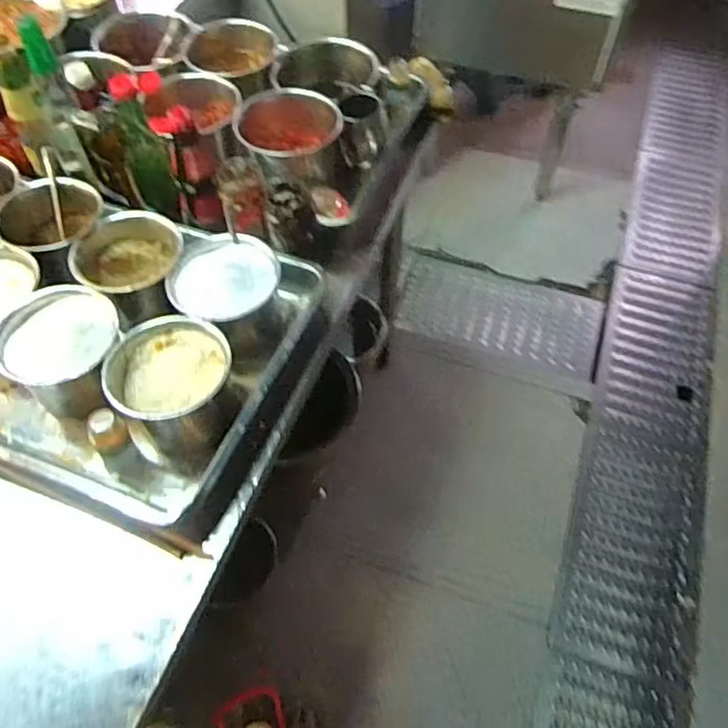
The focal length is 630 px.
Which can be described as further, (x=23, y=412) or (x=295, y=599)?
(x=295, y=599)

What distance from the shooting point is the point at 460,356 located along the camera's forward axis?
5.557ft

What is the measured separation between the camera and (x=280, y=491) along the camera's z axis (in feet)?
4.06

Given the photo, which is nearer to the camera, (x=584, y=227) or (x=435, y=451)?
(x=435, y=451)

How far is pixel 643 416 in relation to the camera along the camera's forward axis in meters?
1.56

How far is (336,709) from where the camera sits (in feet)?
4.14

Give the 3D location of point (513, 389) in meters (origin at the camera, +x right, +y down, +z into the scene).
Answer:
(0.386, 0.067, 1.633)

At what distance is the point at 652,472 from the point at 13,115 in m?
1.45

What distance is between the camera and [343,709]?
126.3 centimetres

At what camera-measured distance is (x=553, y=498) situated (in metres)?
1.45

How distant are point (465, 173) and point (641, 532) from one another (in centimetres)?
115.7

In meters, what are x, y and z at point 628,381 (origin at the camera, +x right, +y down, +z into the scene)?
(0.688, 0.046, 1.642)

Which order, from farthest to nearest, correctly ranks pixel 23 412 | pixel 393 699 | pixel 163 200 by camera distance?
pixel 393 699 > pixel 163 200 > pixel 23 412

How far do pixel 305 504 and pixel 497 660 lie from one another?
511 millimetres

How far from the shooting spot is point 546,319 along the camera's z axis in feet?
5.58

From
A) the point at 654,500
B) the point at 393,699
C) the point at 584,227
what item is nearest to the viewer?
the point at 393,699

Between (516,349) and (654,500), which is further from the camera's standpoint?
(516,349)

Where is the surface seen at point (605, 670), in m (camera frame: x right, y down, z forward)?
(0.489, 0.620, 1.274)

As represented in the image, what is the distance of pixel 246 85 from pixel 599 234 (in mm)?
1227

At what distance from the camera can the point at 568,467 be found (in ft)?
4.90

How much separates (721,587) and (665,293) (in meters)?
0.80

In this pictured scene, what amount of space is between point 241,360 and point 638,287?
4.467 feet

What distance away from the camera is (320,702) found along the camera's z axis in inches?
49.69
